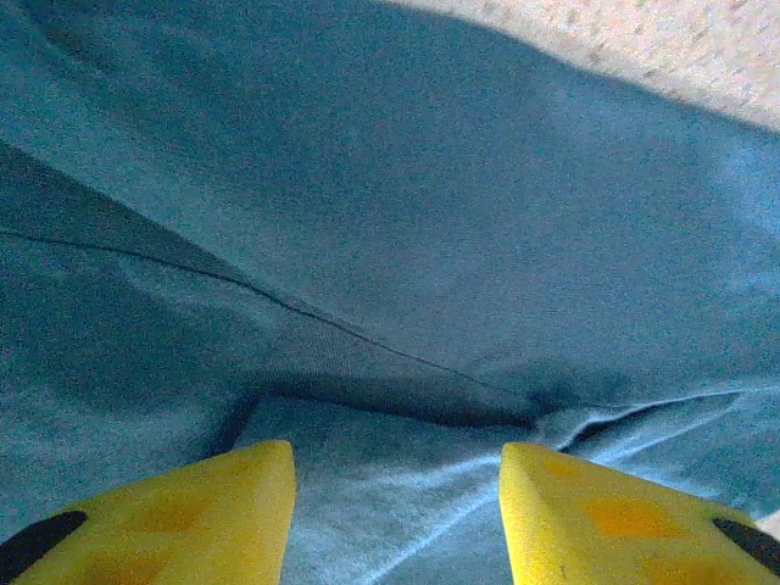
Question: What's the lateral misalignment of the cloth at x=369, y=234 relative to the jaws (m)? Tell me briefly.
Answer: 0.007 m to the left, more or less.

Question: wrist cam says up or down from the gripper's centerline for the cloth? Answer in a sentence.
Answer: That's a move up.

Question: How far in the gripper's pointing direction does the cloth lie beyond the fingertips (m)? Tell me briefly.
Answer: 0.047 m forward.

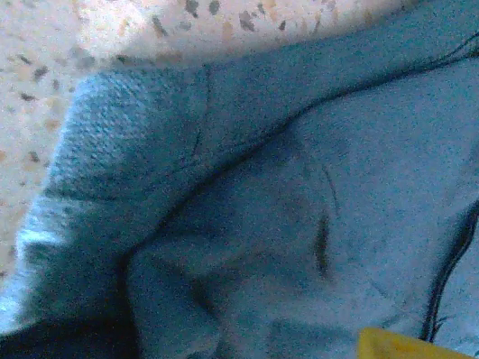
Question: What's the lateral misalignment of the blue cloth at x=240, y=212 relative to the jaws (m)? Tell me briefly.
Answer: 0.006 m to the left, more or less.

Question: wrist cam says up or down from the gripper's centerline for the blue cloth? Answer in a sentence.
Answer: That's a move up.

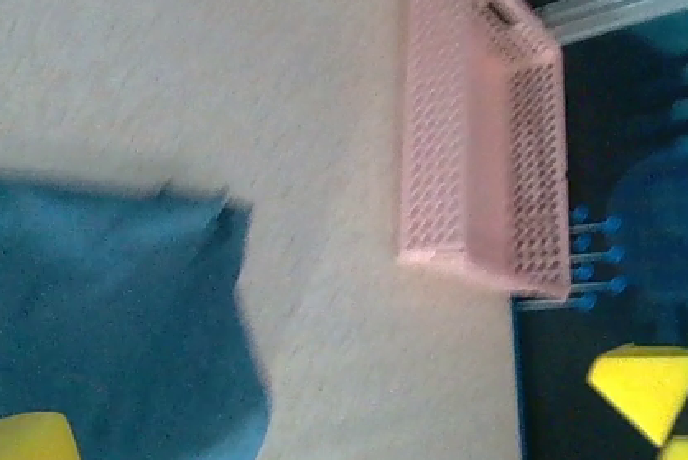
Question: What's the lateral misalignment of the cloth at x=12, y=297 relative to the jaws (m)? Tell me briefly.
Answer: 0.187 m to the left, more or less.

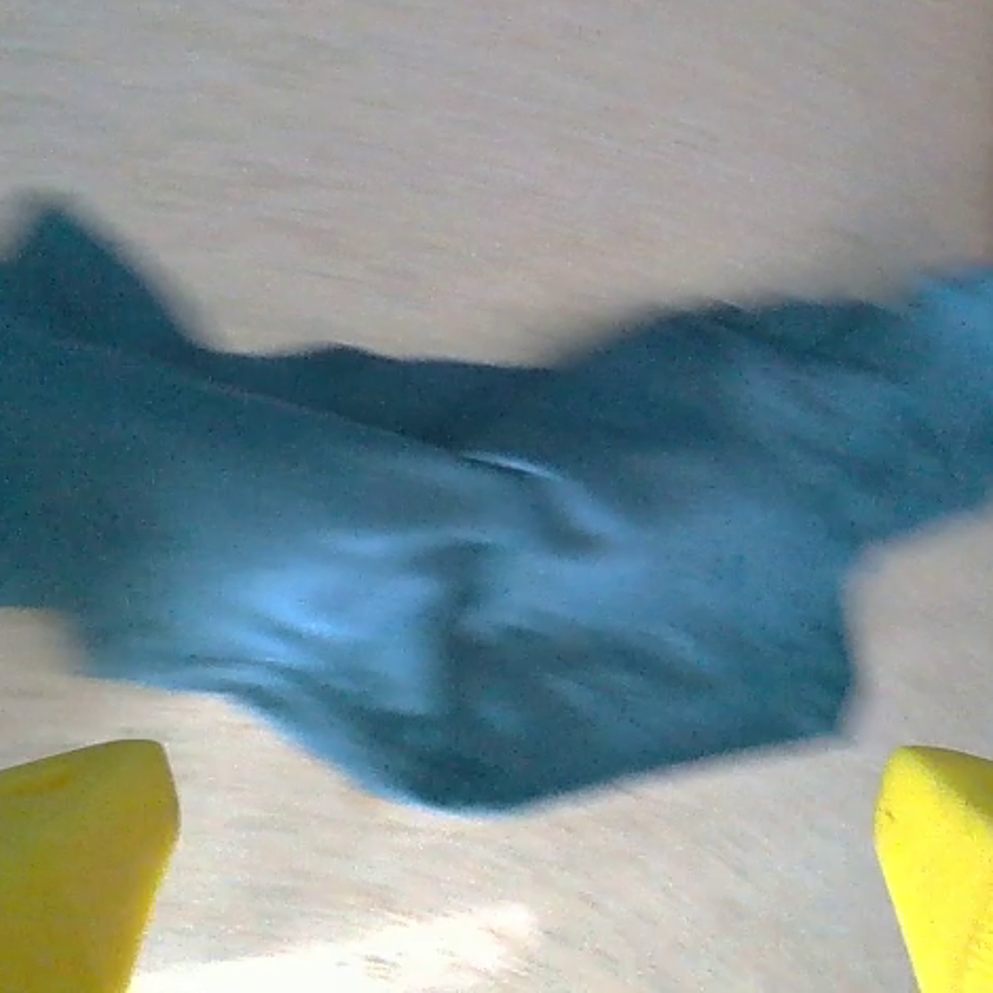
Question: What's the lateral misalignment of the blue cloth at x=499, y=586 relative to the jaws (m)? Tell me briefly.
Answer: 0.009 m to the left, more or less.

